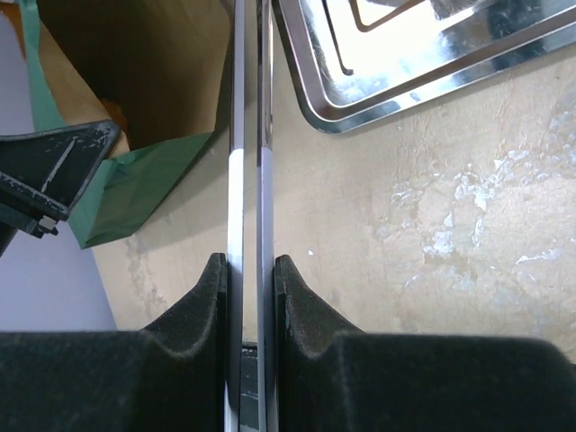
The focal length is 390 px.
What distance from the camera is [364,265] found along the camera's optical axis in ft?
1.11

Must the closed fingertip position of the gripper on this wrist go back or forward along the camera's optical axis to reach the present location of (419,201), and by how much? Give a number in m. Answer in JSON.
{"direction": "forward", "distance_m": 0.143}

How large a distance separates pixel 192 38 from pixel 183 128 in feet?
0.32

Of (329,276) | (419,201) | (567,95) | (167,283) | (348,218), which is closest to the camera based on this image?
(567,95)

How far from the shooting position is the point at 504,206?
257 millimetres

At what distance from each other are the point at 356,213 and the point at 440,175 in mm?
76

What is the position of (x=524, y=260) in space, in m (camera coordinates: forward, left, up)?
(0.256, -0.149, -0.028)

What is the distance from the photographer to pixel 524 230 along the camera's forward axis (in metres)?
0.25

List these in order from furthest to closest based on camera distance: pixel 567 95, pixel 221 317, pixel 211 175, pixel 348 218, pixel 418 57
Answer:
pixel 211 175
pixel 348 218
pixel 418 57
pixel 567 95
pixel 221 317

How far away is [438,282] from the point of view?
0.30m

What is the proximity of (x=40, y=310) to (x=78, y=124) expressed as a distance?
0.60 meters

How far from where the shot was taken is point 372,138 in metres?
0.30

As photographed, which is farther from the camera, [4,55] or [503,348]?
[4,55]

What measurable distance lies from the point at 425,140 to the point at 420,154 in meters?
0.01

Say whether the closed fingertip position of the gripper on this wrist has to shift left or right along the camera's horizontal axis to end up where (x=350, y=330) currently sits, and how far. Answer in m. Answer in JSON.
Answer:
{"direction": "right", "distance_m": 0.026}

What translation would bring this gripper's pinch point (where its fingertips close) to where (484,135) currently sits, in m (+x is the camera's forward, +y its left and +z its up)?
(0.105, -0.137, 0.069)

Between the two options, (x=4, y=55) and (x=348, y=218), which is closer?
(x=348, y=218)

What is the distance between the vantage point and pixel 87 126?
0.28 m

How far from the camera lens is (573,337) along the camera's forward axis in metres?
0.25

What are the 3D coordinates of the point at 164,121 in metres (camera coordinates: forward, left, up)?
(0.467, 0.152, 0.116)

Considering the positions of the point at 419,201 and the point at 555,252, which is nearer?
the point at 555,252

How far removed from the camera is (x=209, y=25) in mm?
376

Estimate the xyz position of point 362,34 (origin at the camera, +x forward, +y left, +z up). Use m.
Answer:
(0.290, -0.054, 0.133)

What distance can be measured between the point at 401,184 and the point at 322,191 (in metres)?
0.07

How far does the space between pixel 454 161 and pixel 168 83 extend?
0.33m

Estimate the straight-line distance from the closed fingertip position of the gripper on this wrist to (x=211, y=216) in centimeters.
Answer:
32.8

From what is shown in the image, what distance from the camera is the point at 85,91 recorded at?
282mm
